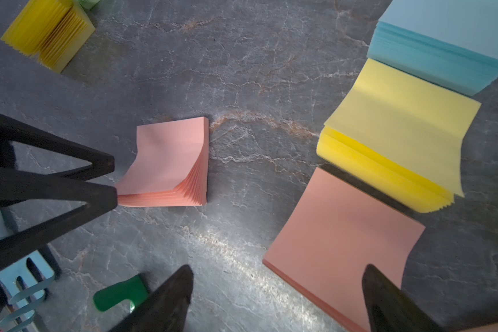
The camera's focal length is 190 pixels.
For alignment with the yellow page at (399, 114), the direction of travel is right.
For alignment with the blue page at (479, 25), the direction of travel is right.
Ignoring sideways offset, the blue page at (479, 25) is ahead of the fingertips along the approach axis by 8.5 cm.
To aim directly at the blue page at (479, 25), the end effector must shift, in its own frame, up.
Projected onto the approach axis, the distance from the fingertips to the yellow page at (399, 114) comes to 7.3 cm.
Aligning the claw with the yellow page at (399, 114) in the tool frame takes 8.5 cm right and 5.9 cm up.
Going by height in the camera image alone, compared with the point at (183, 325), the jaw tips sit higher.
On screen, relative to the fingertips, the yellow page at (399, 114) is higher.
